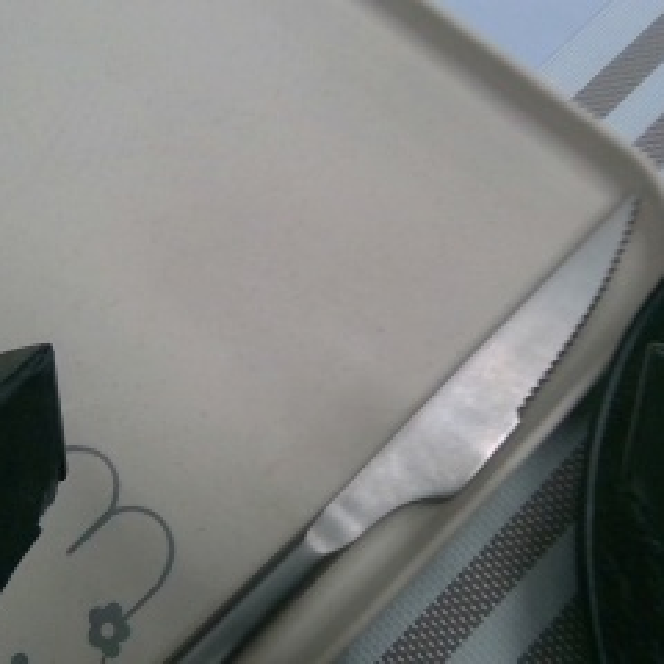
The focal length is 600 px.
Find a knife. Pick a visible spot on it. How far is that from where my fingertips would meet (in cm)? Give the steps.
Where the fingertips would meet: at (334, 366), depth ≈ 11.2 cm
Knife: at (460, 424), depth ≈ 15.8 cm
Ahead = object depth - fingertip depth = 15.8 - 11.2 = 4.6 cm
Right of the fingertips ≈ 3.7 cm
Down from the fingertips ≈ 1.8 cm
Straight-line distance = √(ahead² + right² + down²) = √(4.6² + 3.7² + 1.8²) = 6.2 cm
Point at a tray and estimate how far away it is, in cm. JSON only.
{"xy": [250, 197], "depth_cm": 18.3}
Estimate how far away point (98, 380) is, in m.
0.170
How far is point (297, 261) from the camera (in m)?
0.176
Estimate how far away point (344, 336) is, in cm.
16.8
